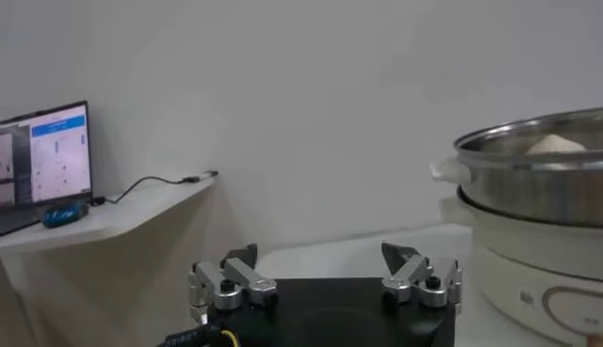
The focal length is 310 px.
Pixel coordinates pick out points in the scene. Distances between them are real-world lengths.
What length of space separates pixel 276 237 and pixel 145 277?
401mm

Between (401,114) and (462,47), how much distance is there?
17.2cm

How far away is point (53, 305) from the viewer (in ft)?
3.01

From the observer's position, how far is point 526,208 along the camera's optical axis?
1.038 ft

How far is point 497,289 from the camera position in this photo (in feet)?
1.25

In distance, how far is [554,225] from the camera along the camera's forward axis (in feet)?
0.97

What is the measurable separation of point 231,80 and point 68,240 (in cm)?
44.1

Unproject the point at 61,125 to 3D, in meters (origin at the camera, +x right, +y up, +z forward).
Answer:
(-0.599, 0.124, 0.756)

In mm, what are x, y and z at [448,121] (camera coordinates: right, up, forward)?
(303, 116, 651)

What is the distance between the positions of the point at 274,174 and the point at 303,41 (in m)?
0.30

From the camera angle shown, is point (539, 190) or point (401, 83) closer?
point (539, 190)

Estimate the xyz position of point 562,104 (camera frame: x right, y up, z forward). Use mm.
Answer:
(515, 144, 612)

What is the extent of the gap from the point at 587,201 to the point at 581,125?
27.2 cm

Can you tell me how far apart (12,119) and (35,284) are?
487 mm

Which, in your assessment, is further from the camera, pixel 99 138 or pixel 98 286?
pixel 98 286

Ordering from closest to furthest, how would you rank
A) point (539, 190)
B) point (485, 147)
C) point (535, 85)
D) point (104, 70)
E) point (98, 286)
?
point (539, 190) → point (485, 147) → point (535, 85) → point (104, 70) → point (98, 286)

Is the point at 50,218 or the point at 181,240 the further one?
the point at 181,240

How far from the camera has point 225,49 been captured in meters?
0.69

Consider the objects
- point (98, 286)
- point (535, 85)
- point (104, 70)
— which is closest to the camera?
point (535, 85)

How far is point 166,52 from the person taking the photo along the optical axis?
0.71 meters

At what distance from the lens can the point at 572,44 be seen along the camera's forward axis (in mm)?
588

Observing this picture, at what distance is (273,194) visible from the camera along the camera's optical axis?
2.445 ft

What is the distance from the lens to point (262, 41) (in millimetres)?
675
